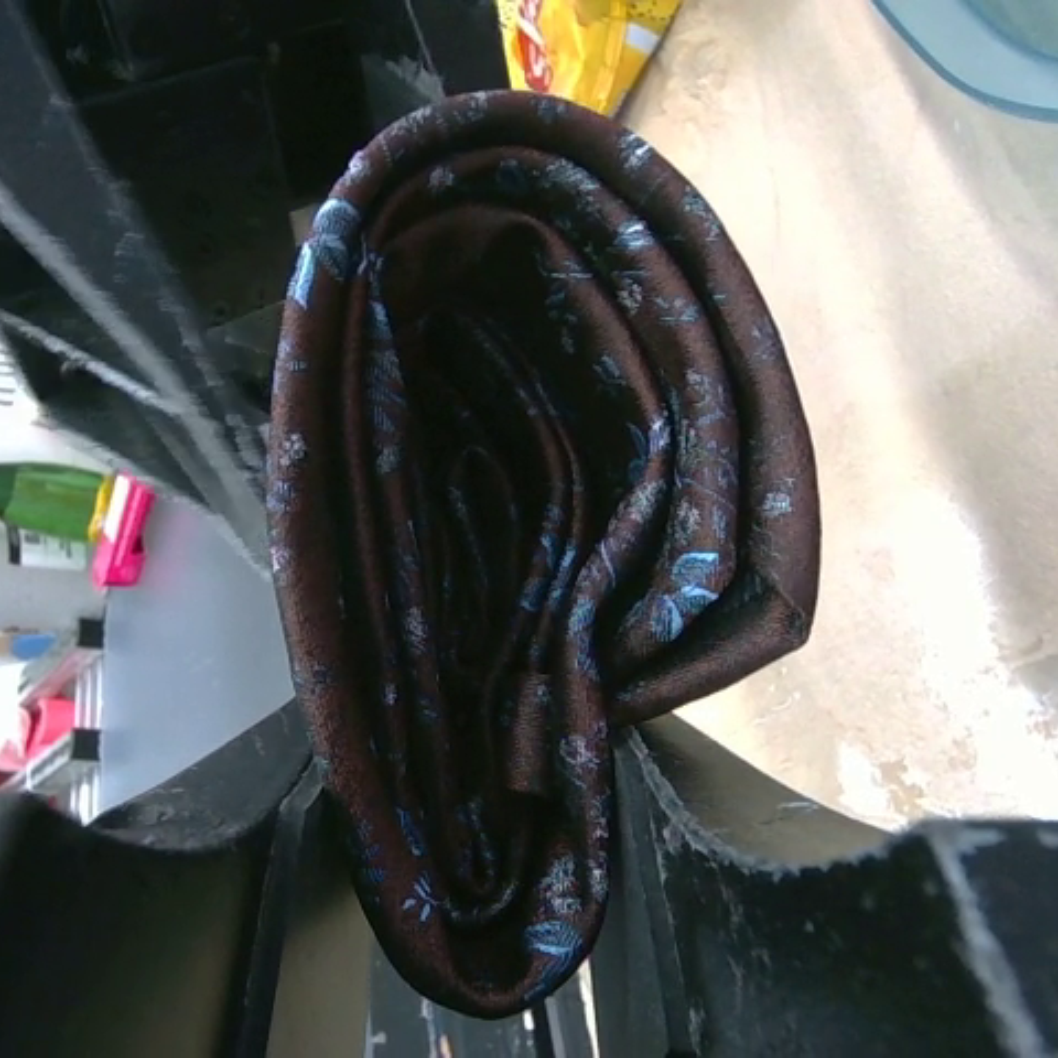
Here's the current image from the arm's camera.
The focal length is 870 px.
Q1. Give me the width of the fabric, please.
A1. About 2 in

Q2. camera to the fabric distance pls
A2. About 4 in

